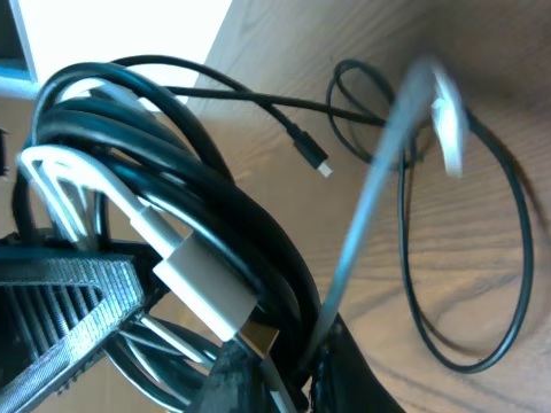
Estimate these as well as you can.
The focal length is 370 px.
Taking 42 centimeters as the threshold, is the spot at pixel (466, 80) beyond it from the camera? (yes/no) no
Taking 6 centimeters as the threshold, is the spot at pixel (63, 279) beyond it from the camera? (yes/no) yes
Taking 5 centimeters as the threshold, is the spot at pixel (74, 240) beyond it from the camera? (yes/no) yes
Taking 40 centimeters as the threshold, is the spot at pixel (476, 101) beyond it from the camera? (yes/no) no
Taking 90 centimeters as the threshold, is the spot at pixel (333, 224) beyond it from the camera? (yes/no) no
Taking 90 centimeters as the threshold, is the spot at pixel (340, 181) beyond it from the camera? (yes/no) no
